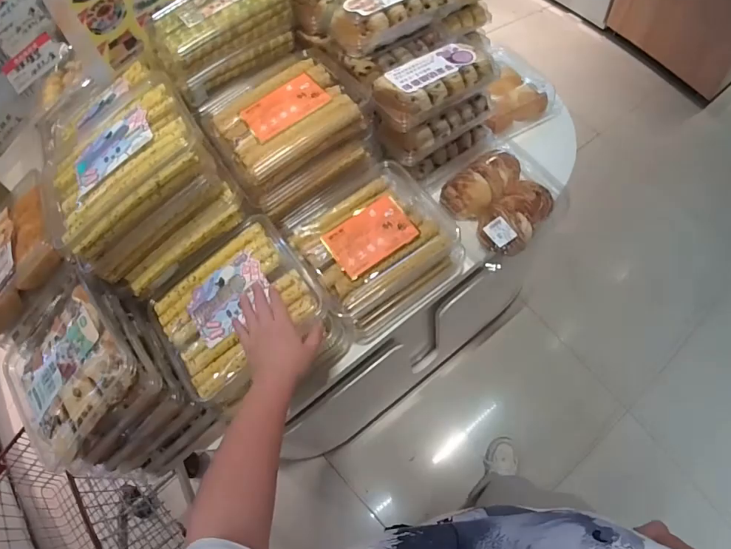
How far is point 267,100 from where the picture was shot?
68.2 centimetres

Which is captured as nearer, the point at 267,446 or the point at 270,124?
the point at 267,446

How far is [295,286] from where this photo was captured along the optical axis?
621 mm

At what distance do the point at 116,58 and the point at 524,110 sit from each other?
2.710ft

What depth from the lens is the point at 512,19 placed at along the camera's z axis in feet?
6.745

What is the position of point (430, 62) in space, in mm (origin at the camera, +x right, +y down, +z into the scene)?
(91, -341, 665)

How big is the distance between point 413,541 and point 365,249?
460mm

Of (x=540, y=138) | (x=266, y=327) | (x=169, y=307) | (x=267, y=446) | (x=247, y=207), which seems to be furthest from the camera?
(x=540, y=138)

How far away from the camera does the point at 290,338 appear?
559 millimetres

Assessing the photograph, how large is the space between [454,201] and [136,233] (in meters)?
0.526

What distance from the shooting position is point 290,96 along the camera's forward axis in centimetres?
67.5

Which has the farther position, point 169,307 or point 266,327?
point 169,307

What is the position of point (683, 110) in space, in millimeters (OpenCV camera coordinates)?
(1713, -979, 1959)

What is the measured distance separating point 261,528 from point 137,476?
40.3cm

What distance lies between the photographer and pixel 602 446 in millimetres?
1103

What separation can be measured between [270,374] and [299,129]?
35.5cm

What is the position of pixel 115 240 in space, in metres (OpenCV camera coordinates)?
(-0.330, -0.050, 0.530)

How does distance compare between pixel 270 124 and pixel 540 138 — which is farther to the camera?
pixel 540 138

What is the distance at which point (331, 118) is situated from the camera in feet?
2.139

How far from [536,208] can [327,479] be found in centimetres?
97.6

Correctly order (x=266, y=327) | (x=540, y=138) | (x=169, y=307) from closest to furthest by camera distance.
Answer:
(x=266, y=327), (x=169, y=307), (x=540, y=138)

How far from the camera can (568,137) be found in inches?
34.31

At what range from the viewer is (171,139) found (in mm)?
502
